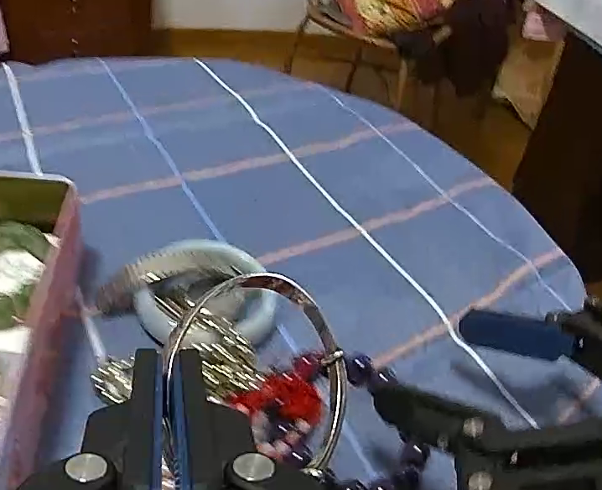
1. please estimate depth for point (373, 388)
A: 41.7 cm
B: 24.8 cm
B
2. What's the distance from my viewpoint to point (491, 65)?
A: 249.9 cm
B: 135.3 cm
B
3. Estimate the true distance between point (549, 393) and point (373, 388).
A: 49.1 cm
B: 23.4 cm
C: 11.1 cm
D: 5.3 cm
C
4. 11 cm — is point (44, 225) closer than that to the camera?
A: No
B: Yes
A
